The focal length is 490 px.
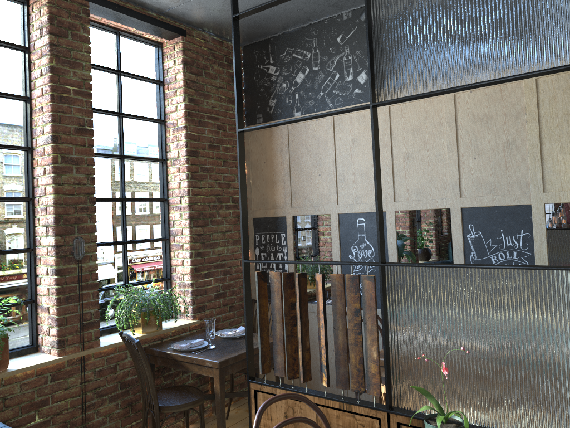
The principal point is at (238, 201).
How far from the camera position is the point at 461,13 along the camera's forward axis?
6.08 ft

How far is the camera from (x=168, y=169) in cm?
424

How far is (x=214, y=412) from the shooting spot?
4.11 metres

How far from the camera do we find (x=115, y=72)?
391cm

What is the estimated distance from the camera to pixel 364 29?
156 inches

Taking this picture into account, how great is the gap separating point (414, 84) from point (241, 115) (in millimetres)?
889

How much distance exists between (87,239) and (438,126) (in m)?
2.62

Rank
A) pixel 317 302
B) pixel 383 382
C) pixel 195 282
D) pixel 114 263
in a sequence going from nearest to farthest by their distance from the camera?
pixel 317 302, pixel 383 382, pixel 114 263, pixel 195 282

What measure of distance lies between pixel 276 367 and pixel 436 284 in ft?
2.88

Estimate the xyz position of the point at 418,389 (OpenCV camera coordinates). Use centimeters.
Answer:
(65, 68, 176)

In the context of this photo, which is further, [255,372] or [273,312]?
[255,372]

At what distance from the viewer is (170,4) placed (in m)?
3.80

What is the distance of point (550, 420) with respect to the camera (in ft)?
5.48

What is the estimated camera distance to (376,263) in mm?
2030

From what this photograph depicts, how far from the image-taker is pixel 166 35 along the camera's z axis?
13.5ft

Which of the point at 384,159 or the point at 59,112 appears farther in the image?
the point at 384,159

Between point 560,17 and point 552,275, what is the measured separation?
87 cm

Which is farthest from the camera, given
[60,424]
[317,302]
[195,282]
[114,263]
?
[195,282]

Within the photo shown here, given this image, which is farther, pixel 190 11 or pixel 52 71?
pixel 190 11

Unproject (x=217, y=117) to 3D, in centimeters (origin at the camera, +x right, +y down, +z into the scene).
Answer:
(-19, -75, 443)

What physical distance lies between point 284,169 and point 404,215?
117cm

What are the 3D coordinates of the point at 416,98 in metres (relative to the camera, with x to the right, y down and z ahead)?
(0.70, -0.41, 1.95)

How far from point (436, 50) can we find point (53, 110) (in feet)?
7.68
